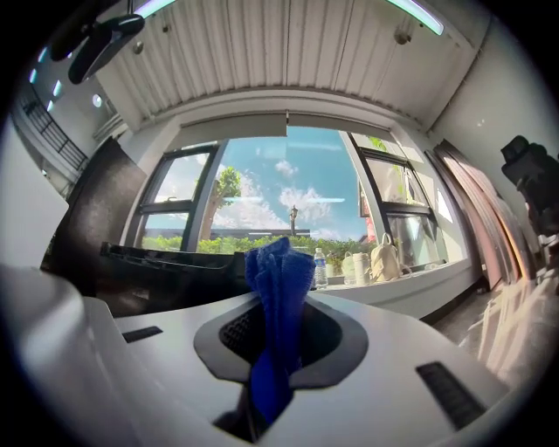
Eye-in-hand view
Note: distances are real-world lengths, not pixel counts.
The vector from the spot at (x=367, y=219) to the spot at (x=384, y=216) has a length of 0.25 meters.
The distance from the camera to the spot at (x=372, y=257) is 0.76 meters.
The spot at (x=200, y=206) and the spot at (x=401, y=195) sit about 2.31 meters from each other.
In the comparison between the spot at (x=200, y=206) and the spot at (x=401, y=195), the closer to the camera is the spot at (x=200, y=206).
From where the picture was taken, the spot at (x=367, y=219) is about 1.26 meters away.
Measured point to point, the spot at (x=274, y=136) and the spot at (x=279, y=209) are 0.89 meters apart.
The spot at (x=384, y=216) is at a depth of 1.01 meters.
